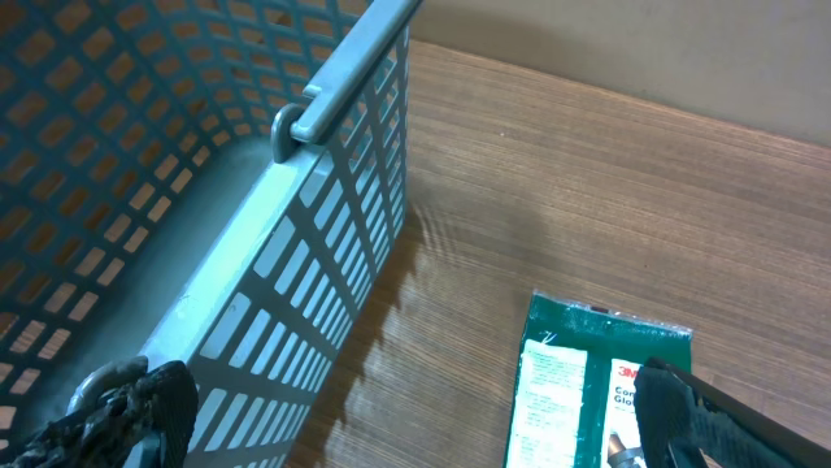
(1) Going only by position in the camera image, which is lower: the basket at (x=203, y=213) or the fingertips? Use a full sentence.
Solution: In the camera image, the fingertips appear lower than the basket at (x=203, y=213).
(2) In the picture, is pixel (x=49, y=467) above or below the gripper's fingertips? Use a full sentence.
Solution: Pixel (x=49, y=467) appears below the gripper's fingertips in the picture.
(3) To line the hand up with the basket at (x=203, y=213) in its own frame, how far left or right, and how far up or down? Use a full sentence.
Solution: It's 22.5 centimetres left and 10.2 centimetres down in the gripper's frame.
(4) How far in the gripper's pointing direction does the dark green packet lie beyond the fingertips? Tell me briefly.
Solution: Estimated 21.8 centimetres.
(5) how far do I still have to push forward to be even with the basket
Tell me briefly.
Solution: 33.6 centimetres or so.
